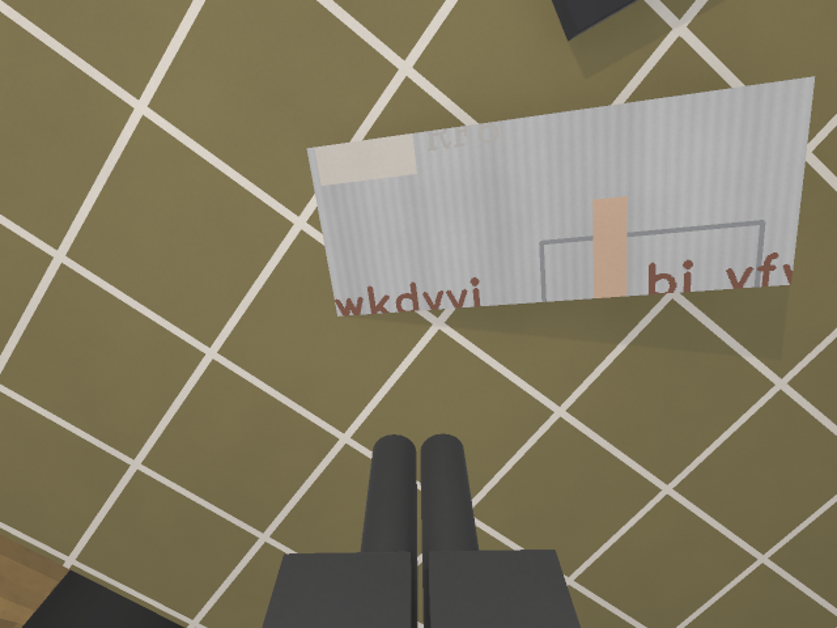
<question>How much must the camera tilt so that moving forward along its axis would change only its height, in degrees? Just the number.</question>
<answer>18</answer>
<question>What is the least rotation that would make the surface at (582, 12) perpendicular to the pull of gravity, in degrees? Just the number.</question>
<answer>0</answer>
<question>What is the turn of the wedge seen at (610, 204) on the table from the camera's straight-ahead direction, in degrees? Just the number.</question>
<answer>85</answer>
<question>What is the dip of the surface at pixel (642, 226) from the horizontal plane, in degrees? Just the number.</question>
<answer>10</answer>
